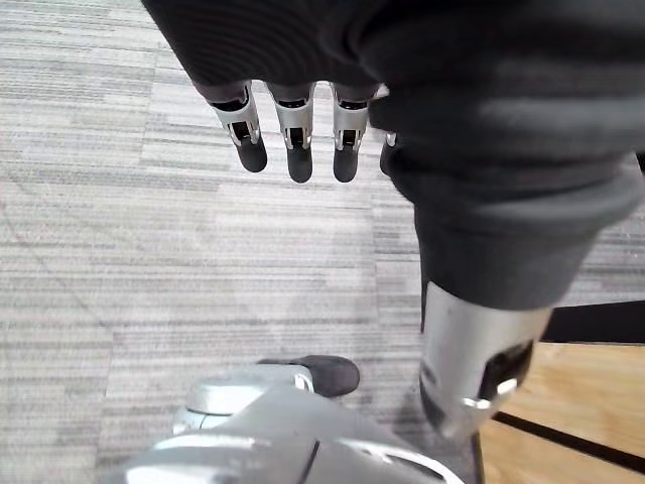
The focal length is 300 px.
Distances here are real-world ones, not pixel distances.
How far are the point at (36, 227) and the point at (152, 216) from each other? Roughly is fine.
Around 19 cm.
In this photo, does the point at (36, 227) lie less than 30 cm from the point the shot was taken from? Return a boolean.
false
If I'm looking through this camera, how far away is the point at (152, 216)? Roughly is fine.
The depth is 56 cm.
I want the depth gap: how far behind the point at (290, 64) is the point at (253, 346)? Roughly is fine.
by 45 cm
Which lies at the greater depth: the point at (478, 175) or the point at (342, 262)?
The point at (342, 262), it's more distant.
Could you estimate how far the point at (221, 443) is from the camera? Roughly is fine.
Estimated at 17 cm.
